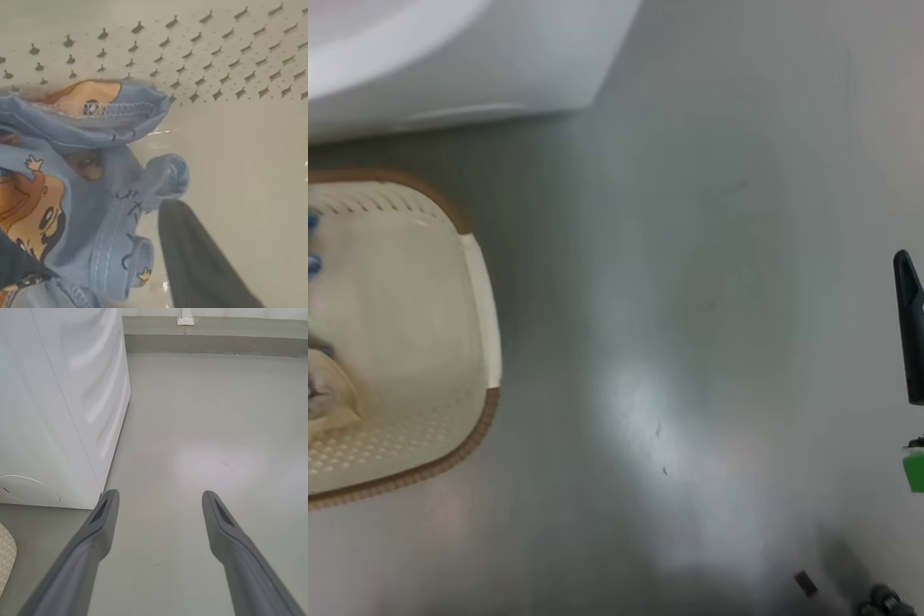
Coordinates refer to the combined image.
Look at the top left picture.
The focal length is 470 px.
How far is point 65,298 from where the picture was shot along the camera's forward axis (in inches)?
8.38

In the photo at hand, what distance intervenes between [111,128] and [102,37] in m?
0.048

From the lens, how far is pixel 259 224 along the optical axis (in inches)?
10.37

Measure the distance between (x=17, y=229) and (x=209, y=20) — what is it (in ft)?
0.345

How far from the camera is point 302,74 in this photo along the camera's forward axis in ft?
0.734

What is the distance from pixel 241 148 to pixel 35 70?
0.434 ft

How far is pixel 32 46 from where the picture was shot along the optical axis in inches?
5.93

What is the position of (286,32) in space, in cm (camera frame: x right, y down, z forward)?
(5.0, -4.6, 18.5)

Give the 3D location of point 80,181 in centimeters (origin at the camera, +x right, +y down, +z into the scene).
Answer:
(-2.9, 1.1, 18.2)

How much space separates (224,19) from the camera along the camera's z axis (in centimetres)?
16.7

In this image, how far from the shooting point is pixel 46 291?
20.7 centimetres

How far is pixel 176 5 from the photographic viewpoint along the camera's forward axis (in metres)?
0.150

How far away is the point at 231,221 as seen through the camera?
0.859 feet

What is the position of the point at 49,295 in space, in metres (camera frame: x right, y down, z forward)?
(-0.047, 0.064, 0.208)

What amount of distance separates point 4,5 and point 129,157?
0.294 ft

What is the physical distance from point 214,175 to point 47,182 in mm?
111

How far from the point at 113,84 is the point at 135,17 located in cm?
4.4

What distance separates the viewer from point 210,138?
25.9 centimetres
